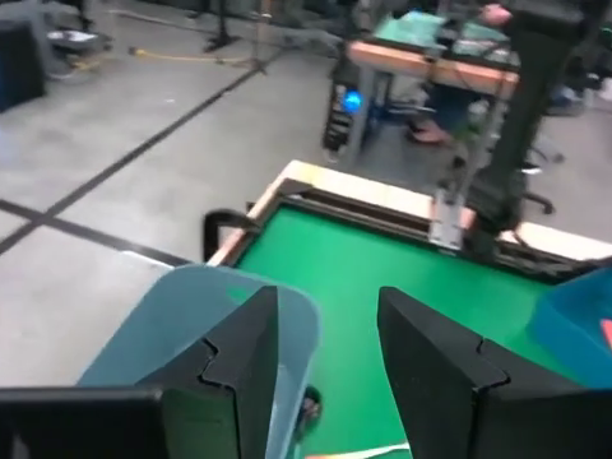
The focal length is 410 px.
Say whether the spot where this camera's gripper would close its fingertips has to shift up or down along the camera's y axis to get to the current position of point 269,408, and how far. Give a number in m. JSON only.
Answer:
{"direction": "down", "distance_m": 0.019}

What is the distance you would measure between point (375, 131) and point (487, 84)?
903 mm

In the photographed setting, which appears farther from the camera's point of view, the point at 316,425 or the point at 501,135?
the point at 501,135

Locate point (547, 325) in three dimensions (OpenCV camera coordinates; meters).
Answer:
(0.326, 0.130, 0.566)

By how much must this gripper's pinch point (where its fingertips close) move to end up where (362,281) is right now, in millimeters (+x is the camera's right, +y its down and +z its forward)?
(81, 60, 534)

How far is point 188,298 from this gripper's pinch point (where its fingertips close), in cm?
39.1

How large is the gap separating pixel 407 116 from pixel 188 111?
5.040ft

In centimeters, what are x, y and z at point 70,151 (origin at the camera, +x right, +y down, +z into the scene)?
(-137.5, -45.7, 235.0)

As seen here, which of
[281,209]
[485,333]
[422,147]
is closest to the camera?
[485,333]

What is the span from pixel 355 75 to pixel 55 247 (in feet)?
6.303

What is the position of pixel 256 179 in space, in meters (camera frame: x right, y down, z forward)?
(-0.286, -0.289, 2.375)

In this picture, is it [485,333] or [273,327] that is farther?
[485,333]

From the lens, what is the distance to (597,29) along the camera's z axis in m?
0.468

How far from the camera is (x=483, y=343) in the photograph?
74mm

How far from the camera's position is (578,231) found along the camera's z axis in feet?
7.774

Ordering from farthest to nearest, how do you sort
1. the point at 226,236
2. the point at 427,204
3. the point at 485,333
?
the point at 427,204 → the point at 226,236 → the point at 485,333

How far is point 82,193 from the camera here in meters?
2.059

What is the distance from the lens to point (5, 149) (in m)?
2.285

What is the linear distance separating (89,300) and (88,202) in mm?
678

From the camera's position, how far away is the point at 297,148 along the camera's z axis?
273.2 cm

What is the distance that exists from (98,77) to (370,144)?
2.331 meters

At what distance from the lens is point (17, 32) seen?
253.1cm

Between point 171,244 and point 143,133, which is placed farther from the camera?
point 143,133

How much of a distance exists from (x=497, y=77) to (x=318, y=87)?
2140 millimetres

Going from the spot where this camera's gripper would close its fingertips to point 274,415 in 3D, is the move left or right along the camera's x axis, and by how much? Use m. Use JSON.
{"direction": "left", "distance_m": 0.041}

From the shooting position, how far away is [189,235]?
1909mm

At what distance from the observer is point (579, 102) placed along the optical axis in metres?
1.929
